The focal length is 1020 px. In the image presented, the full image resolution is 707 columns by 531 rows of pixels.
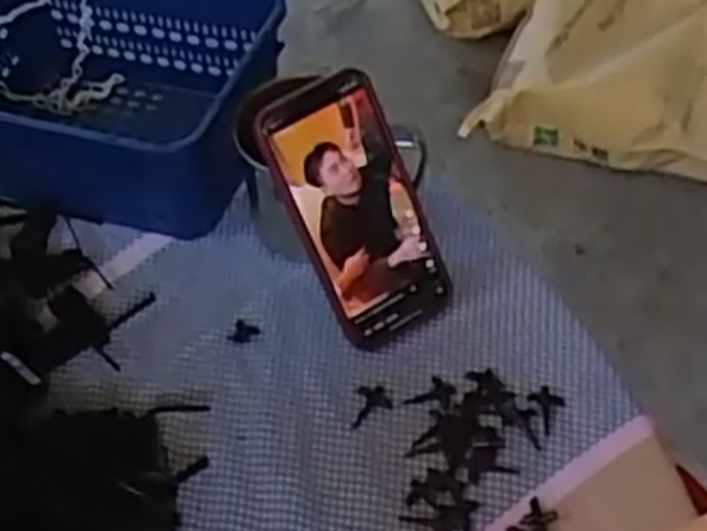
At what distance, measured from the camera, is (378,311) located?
0.640 m

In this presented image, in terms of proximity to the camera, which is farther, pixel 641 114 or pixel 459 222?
pixel 641 114

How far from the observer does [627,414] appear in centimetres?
59.9

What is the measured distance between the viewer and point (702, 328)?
1.658 metres

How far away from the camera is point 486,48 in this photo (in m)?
2.135

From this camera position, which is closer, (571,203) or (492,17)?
(571,203)

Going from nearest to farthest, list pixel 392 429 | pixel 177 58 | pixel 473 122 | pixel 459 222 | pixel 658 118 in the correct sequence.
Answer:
pixel 392 429 < pixel 459 222 < pixel 177 58 < pixel 658 118 < pixel 473 122

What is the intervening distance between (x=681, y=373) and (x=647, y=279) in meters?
0.238

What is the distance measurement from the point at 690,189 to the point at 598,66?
26.9cm

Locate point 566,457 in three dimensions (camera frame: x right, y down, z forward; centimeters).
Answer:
(12.2, 11.0, 58.4)

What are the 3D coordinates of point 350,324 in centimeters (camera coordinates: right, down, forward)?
(-0.2, 3.7, 63.9)

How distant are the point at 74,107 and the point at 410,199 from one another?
1.084 ft

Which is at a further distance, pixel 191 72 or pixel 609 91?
pixel 609 91

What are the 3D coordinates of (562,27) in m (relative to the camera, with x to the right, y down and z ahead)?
(0.370, -0.422, 1.868)

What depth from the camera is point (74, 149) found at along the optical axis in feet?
2.184

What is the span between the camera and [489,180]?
1.904 metres

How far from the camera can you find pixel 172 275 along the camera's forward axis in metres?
0.699

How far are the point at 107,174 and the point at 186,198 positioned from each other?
0.194ft

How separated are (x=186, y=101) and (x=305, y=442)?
0.341 metres

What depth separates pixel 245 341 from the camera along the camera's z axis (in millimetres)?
653

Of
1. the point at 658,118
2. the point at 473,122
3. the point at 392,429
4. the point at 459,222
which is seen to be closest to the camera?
the point at 392,429

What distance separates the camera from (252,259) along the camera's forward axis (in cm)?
70.4

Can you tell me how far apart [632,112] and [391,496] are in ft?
4.418
